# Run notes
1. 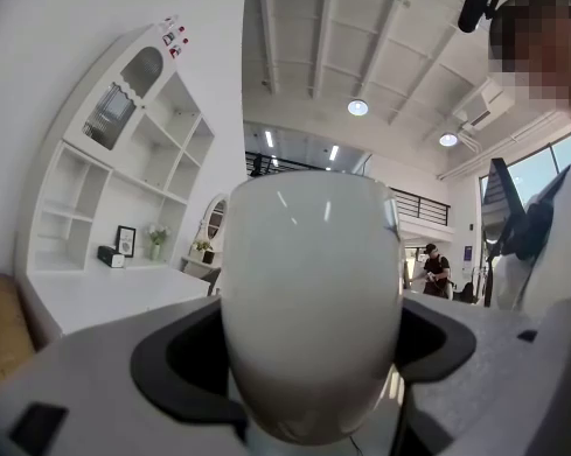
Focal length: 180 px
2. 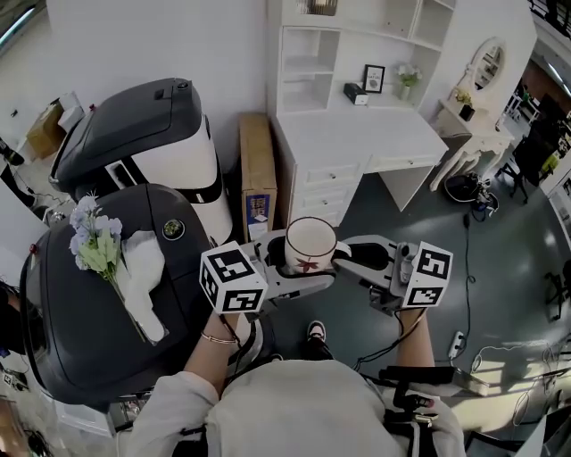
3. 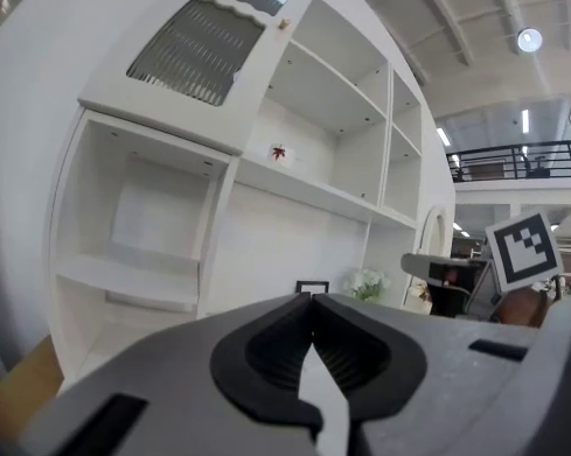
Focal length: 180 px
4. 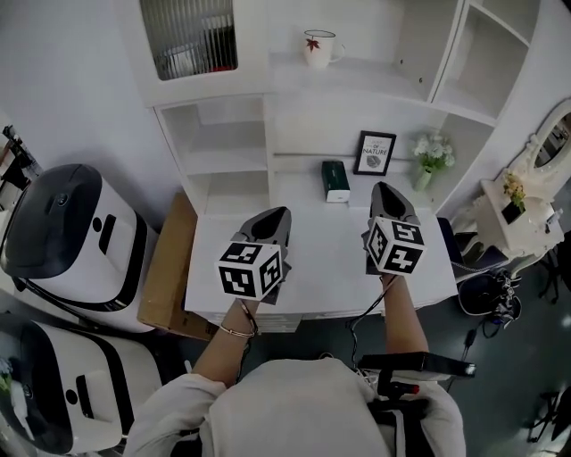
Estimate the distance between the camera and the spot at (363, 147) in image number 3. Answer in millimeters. 531 mm
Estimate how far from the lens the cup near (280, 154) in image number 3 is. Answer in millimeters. 429 mm
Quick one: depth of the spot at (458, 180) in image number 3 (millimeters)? 2961 mm
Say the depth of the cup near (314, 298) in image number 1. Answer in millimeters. 63 mm
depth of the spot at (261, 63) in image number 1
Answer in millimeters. 3983 mm
